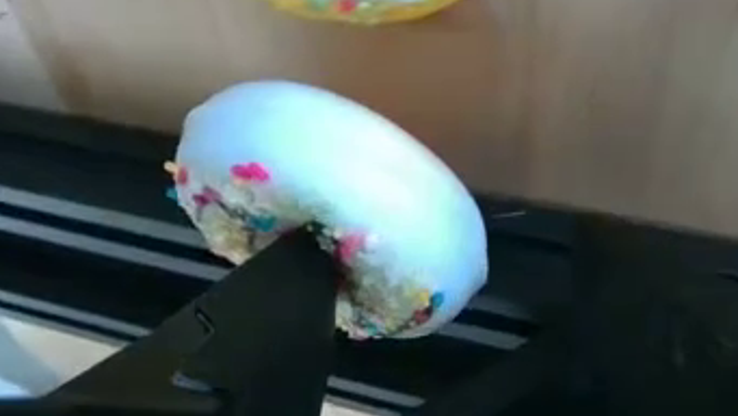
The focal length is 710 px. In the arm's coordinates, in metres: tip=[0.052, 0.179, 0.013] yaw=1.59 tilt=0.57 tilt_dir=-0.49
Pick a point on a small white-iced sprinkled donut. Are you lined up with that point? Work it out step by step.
Small white-iced sprinkled donut: at (330, 206)
Where the gripper would land: (467, 256)
Error right in the picture ≈ -0.020 m
Error up in the picture ≈ 0.014 m
Picture right, in the arm's axes = (cos(yaw), sin(yaw)) = (cos(1.59), sin(1.59)) = (-0.019, 1.000)
Picture up, in the arm's axes = (-sin(yaw), cos(yaw)) = (-1.000, -0.019)
Move = error right × picture right + error up × picture up = -0.020 × (-0.019, 1.000) + 0.014 × (-1.000, -0.019) = (-0.014, -0.020) m
New position = tip + move = (0.052, 0.179) + (-0.014, -0.020) = (0.038, 0.159) m
Length of the move = √((-0.014)² + (-0.020)²) = 0.024 m
Lined up (within 0.02 m)? 0.024 ≥ 0.02, so no
